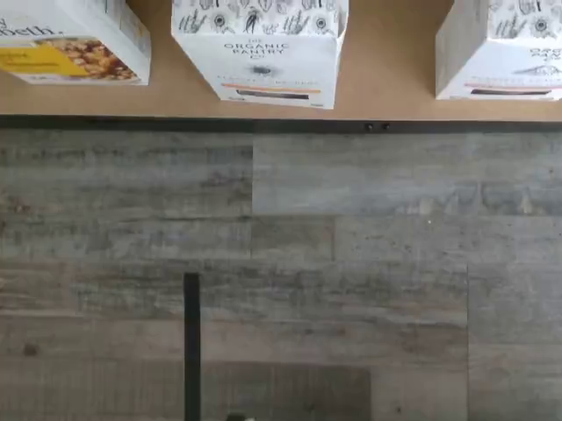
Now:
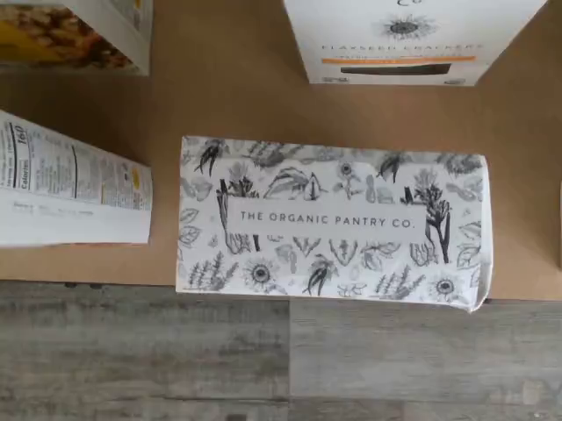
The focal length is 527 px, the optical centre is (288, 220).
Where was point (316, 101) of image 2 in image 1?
out of view
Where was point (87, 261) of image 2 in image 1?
[104, 100]
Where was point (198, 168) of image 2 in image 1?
out of view
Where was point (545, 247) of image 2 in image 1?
[425, 84]
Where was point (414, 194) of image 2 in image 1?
out of view
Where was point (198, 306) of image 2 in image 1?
[184, 152]
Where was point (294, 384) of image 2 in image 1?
[256, 205]
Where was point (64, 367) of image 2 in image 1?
[83, 199]
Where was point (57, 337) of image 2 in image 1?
[78, 176]
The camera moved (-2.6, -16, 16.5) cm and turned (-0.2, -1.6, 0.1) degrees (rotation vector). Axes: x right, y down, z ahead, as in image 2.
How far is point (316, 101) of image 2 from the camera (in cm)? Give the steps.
Match in image 1: out of view, so can't triangulate
Depth by eye ≈ 39.3 cm
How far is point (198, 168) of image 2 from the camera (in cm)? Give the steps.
Match in image 1: out of view, so can't triangulate
Depth by eye ≈ 21.1 cm
